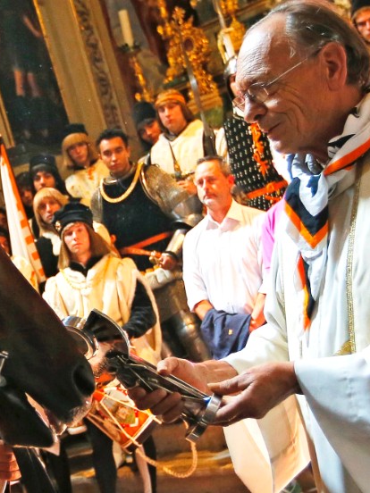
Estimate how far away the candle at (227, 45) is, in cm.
802.3
